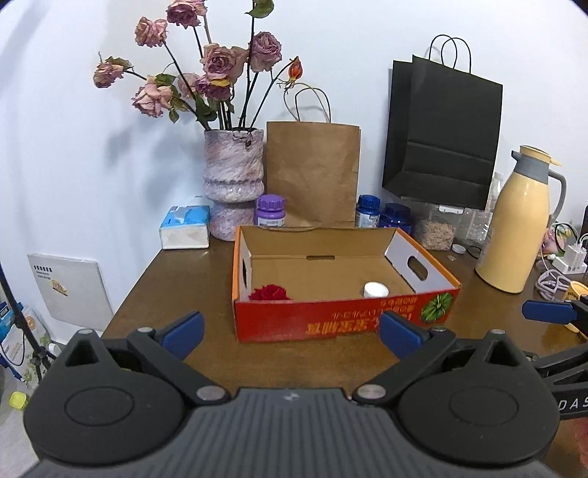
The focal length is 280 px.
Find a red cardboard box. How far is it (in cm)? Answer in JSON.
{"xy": [323, 267], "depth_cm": 51.5}
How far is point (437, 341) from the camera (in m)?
0.083
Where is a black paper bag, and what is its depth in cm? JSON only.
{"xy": [444, 121], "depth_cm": 48.7}
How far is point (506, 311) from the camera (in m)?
0.402
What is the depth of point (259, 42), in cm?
35.4
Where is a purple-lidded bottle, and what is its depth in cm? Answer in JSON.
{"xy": [270, 214], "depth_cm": 55.2}
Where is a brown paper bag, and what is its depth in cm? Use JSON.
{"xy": [313, 160], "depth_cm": 55.9}
